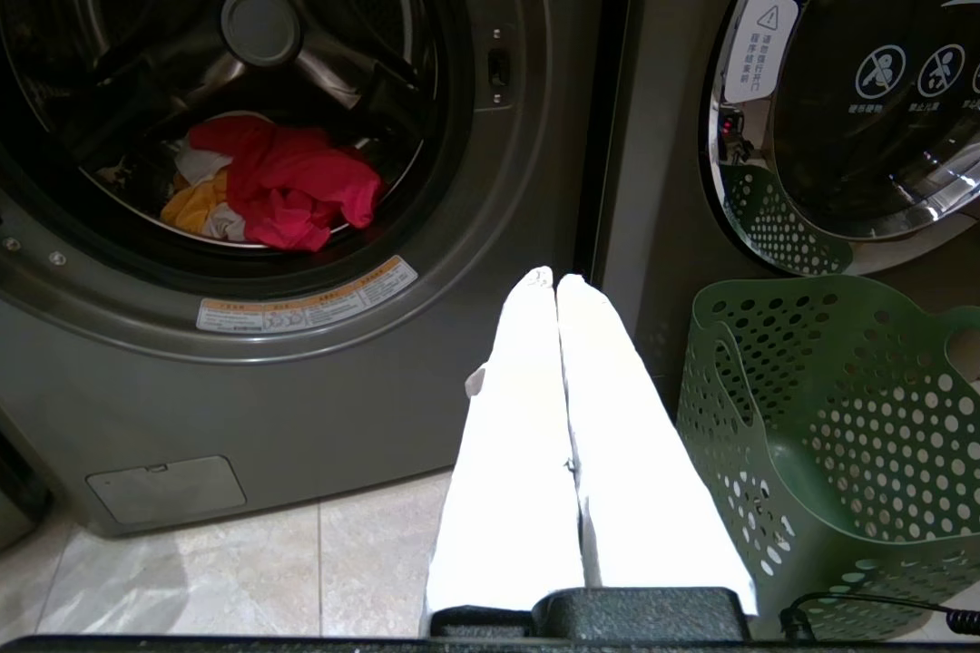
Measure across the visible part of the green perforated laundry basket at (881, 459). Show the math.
Actual size ≈ 38.5 cm
Edges: (814, 278), (934, 601)
Apparent size = √((934 - 814)² + (601 - 278)²) = 345 px
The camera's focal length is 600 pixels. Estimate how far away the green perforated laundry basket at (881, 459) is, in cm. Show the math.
Distance = focal length · actual size / apparent size = 600 · 38.5 / 345 = 67.0 cm
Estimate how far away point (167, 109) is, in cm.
92.6
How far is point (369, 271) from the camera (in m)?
0.67
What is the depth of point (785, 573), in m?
0.57
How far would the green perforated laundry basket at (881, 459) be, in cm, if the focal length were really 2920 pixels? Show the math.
Distance = focal length · actual size / apparent size = 2920 · 38.5 / 345 = 325.9 cm
